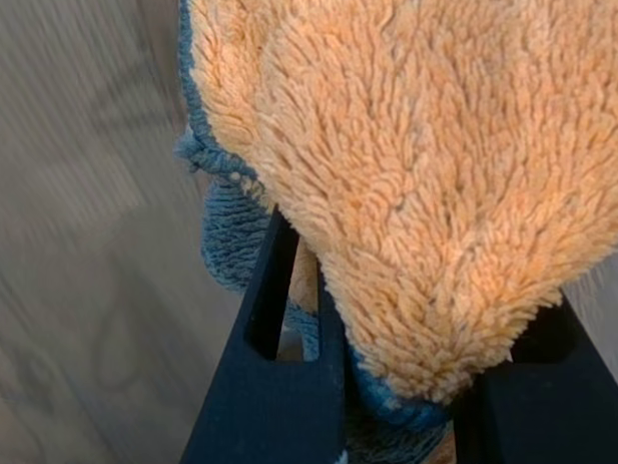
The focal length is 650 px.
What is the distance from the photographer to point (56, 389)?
0.45 m

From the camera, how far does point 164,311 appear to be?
411 mm

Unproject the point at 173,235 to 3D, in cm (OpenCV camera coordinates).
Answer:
(-7.9, 0.1, 37.7)

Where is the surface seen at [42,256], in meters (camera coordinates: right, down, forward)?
(-0.155, 0.013, 0.380)

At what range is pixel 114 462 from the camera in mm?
494

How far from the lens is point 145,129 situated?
33.6 centimetres

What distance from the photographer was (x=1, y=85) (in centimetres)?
31.6

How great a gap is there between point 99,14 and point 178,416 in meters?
0.29

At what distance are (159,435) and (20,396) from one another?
9.9 cm

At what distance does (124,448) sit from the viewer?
19.12 inches

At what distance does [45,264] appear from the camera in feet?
1.26

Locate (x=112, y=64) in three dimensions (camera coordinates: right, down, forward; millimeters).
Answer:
(-97, -83, 313)

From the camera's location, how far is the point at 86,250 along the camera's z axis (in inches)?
14.93

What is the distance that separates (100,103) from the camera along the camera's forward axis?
1.068ft

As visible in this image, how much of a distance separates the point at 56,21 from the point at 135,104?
0.05m
